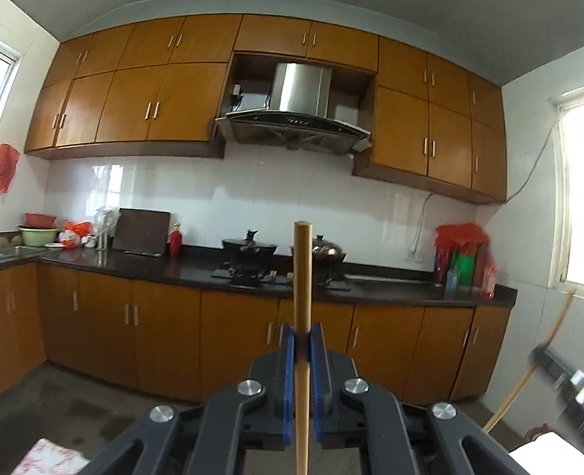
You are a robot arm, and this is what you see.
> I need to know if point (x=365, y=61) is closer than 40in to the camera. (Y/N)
N.
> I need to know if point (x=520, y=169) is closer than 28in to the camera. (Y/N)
N.
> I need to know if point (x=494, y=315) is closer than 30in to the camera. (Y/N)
N.
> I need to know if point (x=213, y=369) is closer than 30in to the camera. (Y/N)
N.
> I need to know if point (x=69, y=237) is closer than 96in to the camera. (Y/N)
Y.
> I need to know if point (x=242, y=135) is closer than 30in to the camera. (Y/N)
N.
